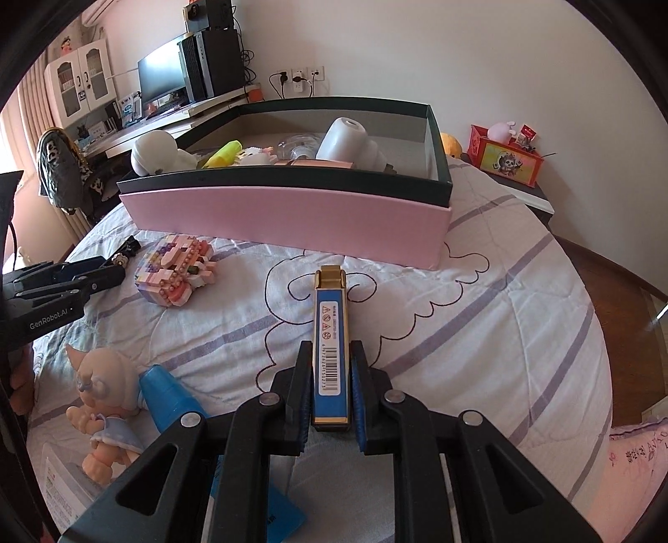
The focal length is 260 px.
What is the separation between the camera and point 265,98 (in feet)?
3.59

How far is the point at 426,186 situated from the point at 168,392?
6.24 inches

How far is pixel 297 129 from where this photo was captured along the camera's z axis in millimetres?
316

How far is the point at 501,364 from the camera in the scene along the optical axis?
0.10 m

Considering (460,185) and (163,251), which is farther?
(460,185)

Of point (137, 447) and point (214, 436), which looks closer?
point (214, 436)

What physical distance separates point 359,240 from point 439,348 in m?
0.08

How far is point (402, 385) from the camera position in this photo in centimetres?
10.6

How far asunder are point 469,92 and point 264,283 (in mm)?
1282

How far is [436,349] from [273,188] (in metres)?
0.12

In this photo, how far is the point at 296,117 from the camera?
0.30 m

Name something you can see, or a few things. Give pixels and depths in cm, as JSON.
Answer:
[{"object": "blue cone", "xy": [169, 395], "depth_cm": 9.5}, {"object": "pink box", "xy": [288, 222], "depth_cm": 15.4}]

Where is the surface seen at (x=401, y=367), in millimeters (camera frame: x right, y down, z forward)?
(34, 38, 112)

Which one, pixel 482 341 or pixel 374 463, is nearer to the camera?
pixel 374 463

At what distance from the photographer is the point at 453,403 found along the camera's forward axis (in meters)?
0.10

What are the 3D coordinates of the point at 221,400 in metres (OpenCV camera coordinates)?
(-0.051, 0.055, 0.107)

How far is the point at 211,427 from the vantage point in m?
0.07

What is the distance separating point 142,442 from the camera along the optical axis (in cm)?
8.8
